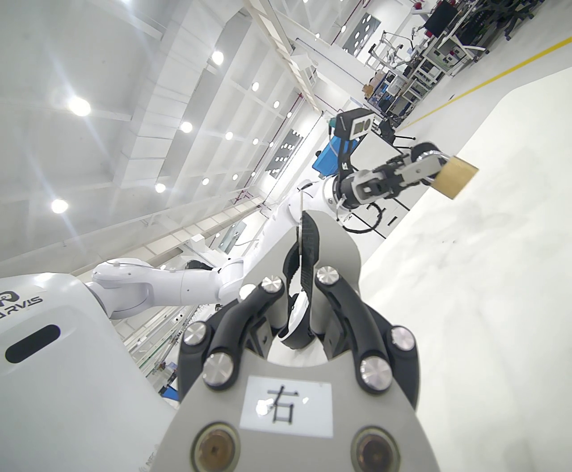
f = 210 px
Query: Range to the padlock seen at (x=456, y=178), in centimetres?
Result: 24.9 centimetres
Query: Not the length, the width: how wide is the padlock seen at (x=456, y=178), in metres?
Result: 0.045 metres
